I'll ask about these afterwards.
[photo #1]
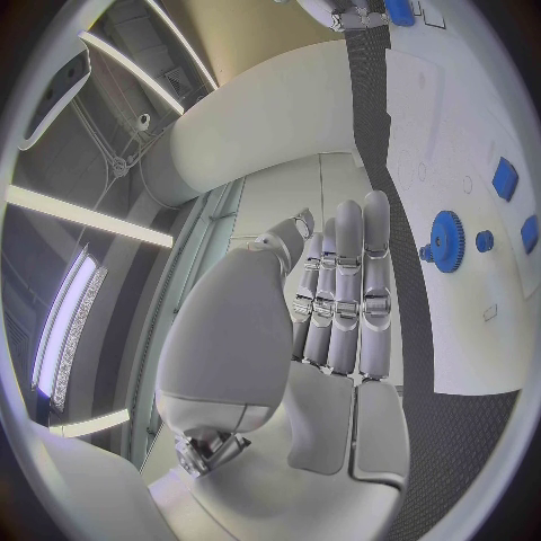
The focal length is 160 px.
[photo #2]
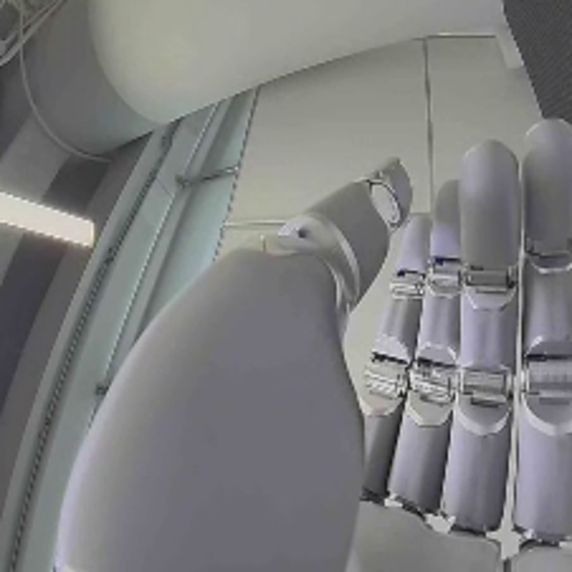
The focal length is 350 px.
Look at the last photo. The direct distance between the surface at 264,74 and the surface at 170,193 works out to 120 centimetres.
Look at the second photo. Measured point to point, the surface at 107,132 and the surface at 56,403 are 118 centimetres apart.
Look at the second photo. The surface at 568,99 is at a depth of 28 centimetres.
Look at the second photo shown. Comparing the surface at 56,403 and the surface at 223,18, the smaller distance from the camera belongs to the surface at 223,18.
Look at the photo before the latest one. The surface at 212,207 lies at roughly 219 centimetres from the camera.
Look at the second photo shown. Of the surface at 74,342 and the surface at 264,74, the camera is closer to the surface at 264,74.
